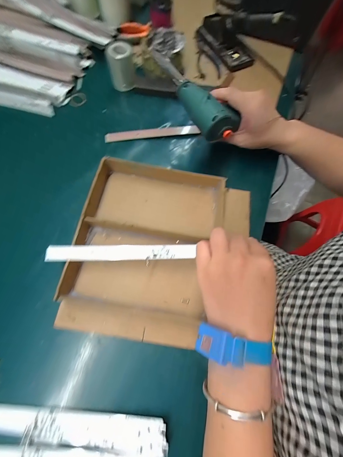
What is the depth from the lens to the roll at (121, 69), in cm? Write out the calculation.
Edge pixels: (116, 41), (125, 92)
Actual size across the line of sight ~ 10.5 cm
Size in pixels = sqrt((125 - 116)**2 + (92 - 41)**2) = 52 px
Focal length ~ 200 px
Distance = focal length * actual size / size in pixels = 200 * 10.5 / 52 = 40.4 cm
